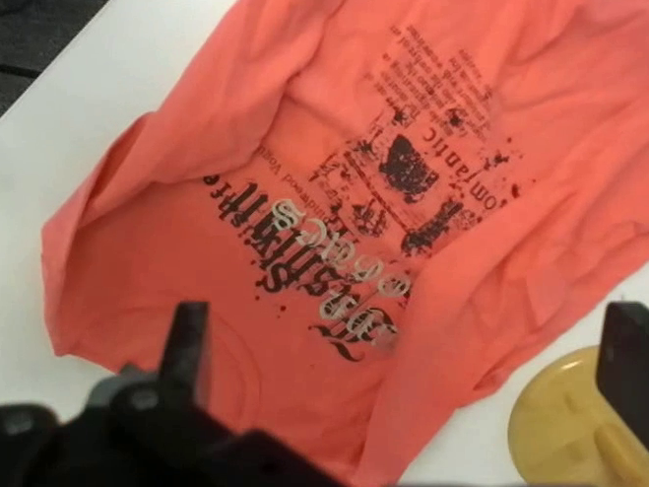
- Pixel (214, 454) and the neckline at (243, 365): which is further from the camera?
- the neckline at (243, 365)
- For my depth test, please say which of pixel (617, 96) and pixel (419, 472) is the farther object.
- Pixel (419, 472) is more distant.
- From the camera's point of view, which is nearer: pixel (315, 478) or pixel (373, 116)?
- Pixel (315, 478), by the look of it.
- Measure the straight-line distance from the neckline at (243, 365) to the long-sleeved coral-pink shirt at (357, 172). A rough figure will do.
- ~191 mm
- please estimate depth for the long-sleeved coral-pink shirt at (357, 172)
A rough figure will do.
- Somewhere near 566 mm.
